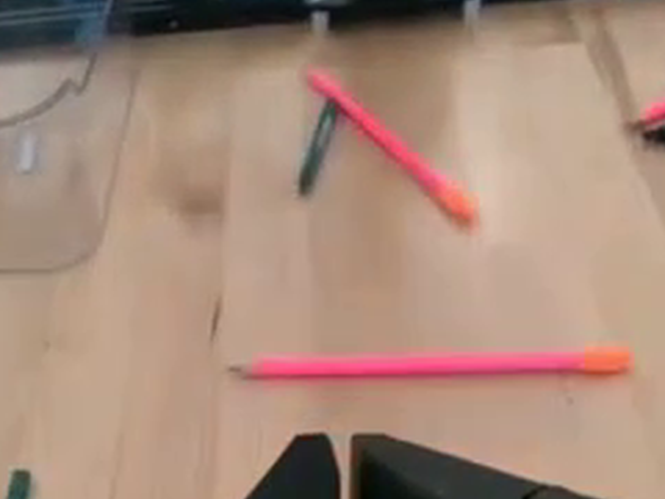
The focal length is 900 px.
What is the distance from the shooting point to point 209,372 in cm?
43.9

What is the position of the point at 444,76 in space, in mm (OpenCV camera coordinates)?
(73, -113, 612)

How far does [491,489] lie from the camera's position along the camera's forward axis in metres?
0.088

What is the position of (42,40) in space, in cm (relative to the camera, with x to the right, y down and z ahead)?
(-22.0, -15.8, 68.1)

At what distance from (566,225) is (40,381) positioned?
291 millimetres

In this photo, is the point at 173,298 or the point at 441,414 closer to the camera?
the point at 441,414

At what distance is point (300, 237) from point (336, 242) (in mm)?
21

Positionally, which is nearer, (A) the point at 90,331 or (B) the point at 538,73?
(A) the point at 90,331

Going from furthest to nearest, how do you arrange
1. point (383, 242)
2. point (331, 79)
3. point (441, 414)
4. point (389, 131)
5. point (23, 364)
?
point (331, 79) → point (389, 131) → point (383, 242) → point (23, 364) → point (441, 414)

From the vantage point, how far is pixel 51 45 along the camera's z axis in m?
0.682

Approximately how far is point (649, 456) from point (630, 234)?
0.461ft

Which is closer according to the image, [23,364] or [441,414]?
[441,414]

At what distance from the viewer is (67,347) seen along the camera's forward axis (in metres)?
0.456

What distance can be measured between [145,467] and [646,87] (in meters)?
0.393

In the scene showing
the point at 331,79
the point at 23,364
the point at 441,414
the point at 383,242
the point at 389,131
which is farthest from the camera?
the point at 331,79

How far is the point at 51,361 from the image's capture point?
0.450 meters

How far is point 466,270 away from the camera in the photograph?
0.481 m

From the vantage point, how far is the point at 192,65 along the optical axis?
641 millimetres

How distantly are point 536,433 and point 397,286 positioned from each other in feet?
0.361

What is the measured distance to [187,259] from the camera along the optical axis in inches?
19.61

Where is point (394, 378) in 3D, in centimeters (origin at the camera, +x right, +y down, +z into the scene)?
(2.9, 6.2, 43.1)

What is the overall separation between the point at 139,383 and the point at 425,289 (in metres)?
0.154

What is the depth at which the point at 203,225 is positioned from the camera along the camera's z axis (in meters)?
0.518
